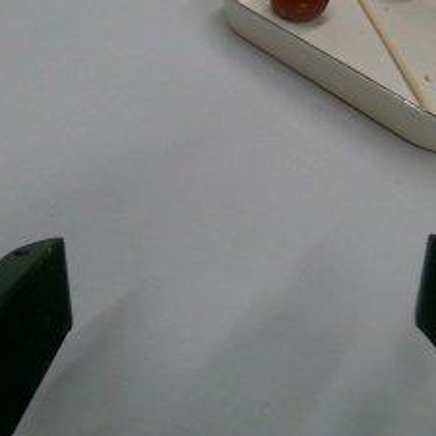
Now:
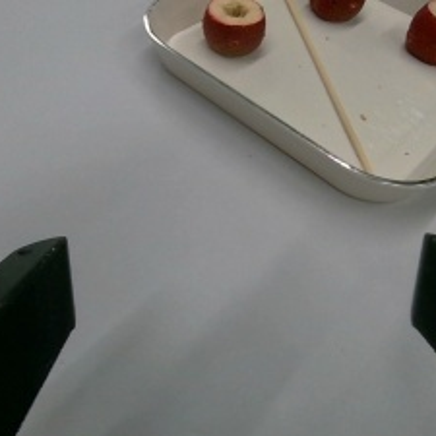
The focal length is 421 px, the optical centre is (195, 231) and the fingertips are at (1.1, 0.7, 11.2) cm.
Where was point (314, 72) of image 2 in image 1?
[376, 38]
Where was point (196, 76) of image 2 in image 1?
[264, 29]
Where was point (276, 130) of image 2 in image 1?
[341, 76]
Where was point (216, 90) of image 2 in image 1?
[288, 44]
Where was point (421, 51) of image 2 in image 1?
out of view
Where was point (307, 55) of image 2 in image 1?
[368, 22]
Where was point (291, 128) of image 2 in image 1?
[355, 71]
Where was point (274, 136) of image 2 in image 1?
[344, 88]
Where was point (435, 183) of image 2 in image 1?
out of view
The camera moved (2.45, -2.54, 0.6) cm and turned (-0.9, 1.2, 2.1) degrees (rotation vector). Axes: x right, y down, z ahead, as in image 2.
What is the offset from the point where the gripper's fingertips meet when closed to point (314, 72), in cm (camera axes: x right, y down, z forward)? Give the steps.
Same point in image 1: (376, 38)
Lens distortion: small
With the camera's turn undone = (376, 38) rotated by (0.9, -1.2, -2.1) degrees = (360, 25)
Shift in y = 25 − 72 = -47 px
Pixels from centre = 25 − 231 = -206 px
Depth = (focal length × move down − pixels from centre × move ahead) / shift = (421 × (-2.54) − (-206) × 0.6) / (-47) = (-1069.34 − (-123.6)) / (-47) = -945.74 / (-47) = 20.1 cm
Right of the camera = (x − centre x) × depth / focal length = (314 − 195) × 20.1 / 421 = 5.7 cm
Down from the camera = (y − centre y) × depth / focal length = (72 − 231) × 20.1 / 421 = -7.6 cm
Offset = (right, down, depth) − fingertips = (5.7, -7.6, 20.1) − (1.1, 0.7, 11.2) = (4.6, -8.3, 8.9) cm
Would the fingertips close on that exact spot? no
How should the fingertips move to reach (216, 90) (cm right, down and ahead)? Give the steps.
Same point in image 1: (288, 44)
Lens distortion: small
With the camera's turn undone = (288, 44) rotated by (0.9, -1.2, -2.1) degrees = (272, 34)
Shift in x = 272 − 216 = 56 px
Pixels from centre = 272 − 195 = 77 px
Depth = (focal length × move right − pixels from centre × move ahead) / shift = (421 × 2.45 − 77 × 0.6) / 56 = (1031.45 − 46.2) / 56 = 985.25 / 56 = 17.6 cm
Right of the camera = (x − centre x) × depth / focal length = (216 − 195) × 17.6 / 421 = 0.9 cm
Down from the camera = (y − centre y) × depth / focal length = (90 − 231) × 17.6 / 421 = -5.9 cm
Offset = (right, down, depth) − fingertips = (0.9, -5.9, 17.6) − (1.1, 0.7, 11.2) = (-0.2, -6.6, 6.4) cm
Would the fingertips close on that exact spot? no
